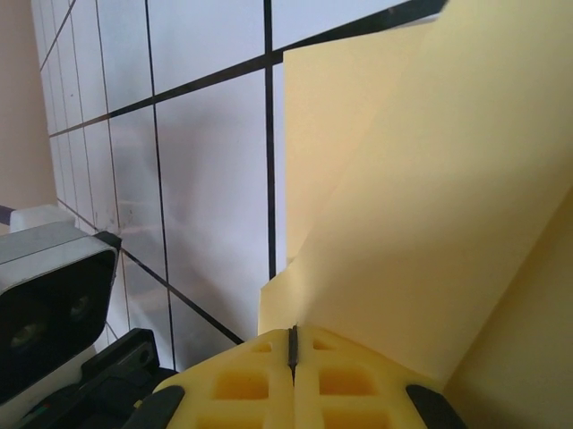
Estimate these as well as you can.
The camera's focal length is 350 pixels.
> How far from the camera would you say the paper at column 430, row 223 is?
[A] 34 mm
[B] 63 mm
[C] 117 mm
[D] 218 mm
[B] 63 mm
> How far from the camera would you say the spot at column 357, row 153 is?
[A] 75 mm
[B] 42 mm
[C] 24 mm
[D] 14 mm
[A] 75 mm
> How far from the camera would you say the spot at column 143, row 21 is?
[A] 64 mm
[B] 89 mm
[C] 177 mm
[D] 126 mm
[C] 177 mm
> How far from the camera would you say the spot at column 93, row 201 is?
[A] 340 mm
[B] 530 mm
[A] 340 mm
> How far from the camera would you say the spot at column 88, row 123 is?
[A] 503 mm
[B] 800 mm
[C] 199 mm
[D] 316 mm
[D] 316 mm
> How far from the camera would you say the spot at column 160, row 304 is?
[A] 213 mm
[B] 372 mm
[A] 213 mm
